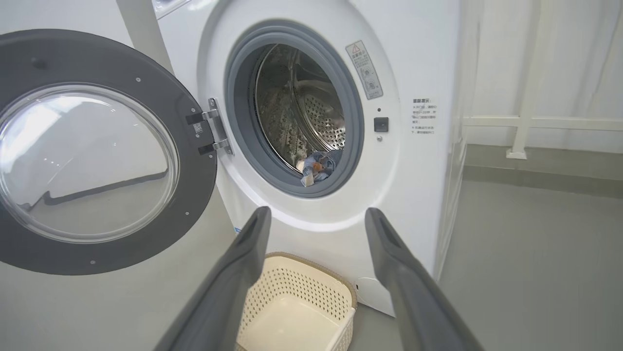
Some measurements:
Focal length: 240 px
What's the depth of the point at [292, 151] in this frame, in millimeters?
811 mm
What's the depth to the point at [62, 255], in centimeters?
44.4 cm
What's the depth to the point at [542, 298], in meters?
0.547 m
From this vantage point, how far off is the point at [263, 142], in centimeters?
63.5 cm
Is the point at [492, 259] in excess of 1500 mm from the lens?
no
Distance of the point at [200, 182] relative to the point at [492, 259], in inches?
32.9 in
